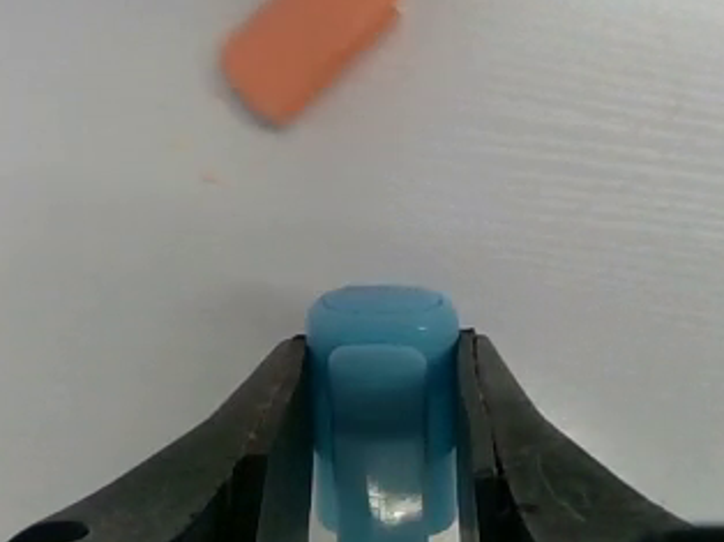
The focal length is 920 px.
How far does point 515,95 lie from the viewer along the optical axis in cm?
20.9

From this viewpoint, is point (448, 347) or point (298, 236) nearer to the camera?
point (448, 347)

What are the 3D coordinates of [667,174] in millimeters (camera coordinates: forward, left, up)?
(209, -72, 23)

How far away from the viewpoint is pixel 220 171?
0.22 meters

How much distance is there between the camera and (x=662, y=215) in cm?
21.1

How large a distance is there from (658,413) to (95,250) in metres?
0.14

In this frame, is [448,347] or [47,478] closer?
[448,347]

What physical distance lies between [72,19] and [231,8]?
0.126ft

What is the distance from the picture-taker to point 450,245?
0.22 meters

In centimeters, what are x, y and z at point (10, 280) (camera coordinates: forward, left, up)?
(23.3, 8.7, -0.2)

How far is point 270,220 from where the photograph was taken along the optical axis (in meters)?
0.22

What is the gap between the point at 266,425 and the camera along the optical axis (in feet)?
0.35

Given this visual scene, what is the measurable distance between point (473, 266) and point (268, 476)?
130 mm

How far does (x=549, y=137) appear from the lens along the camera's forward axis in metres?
0.21

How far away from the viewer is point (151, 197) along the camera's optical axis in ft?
0.74

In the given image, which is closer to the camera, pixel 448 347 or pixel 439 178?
pixel 448 347

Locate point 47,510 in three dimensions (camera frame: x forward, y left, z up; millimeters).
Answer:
(245, 82, -62)

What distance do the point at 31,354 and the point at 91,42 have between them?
8.0 centimetres

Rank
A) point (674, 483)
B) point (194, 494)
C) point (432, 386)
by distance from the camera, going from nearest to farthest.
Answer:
point (194, 494) < point (432, 386) < point (674, 483)

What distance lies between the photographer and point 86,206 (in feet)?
0.74

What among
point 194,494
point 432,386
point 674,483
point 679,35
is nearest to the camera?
point 194,494

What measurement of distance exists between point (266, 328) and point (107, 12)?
84mm

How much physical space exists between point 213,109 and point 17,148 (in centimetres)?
5.0
